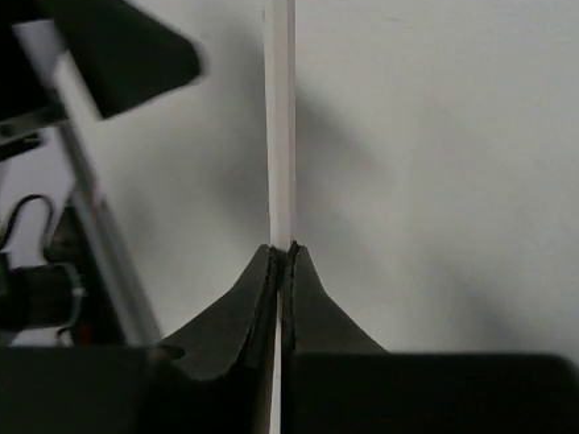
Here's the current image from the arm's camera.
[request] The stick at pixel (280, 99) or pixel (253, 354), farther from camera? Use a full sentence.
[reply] Depth comparison of the stick at pixel (280, 99) and pixel (253, 354): the farther is the stick at pixel (280, 99).
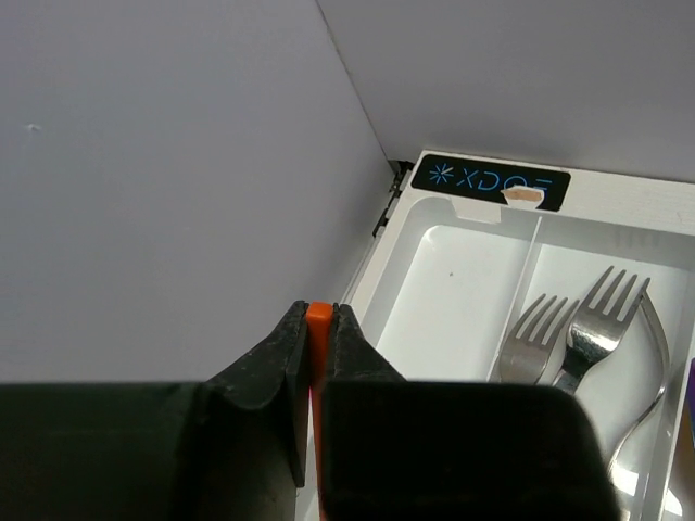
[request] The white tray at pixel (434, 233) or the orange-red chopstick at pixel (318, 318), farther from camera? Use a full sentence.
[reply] Depth comparison of the white tray at pixel (434, 233) and the orange-red chopstick at pixel (318, 318): the farther is the white tray.
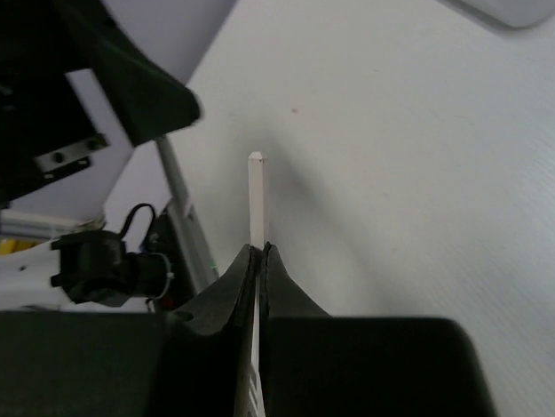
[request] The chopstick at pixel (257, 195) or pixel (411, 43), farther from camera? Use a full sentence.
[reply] Depth comparison of the chopstick at pixel (257, 195) and pixel (411, 43): the farther is pixel (411, 43).
